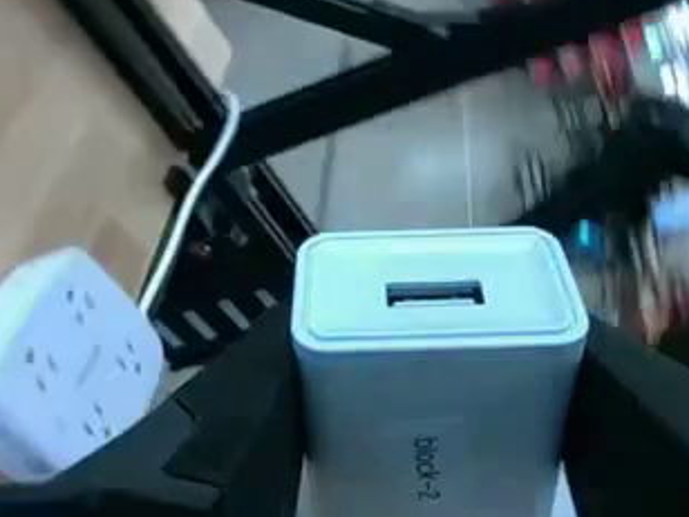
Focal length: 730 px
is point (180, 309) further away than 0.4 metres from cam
yep
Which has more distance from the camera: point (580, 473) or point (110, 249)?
point (110, 249)
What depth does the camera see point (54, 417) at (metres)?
~0.368 metres
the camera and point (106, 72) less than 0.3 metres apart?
nope
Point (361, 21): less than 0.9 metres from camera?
yep
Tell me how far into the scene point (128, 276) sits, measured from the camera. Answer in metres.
~0.503 metres
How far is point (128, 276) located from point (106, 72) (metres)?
~0.157 metres
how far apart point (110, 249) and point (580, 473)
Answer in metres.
~0.444 metres
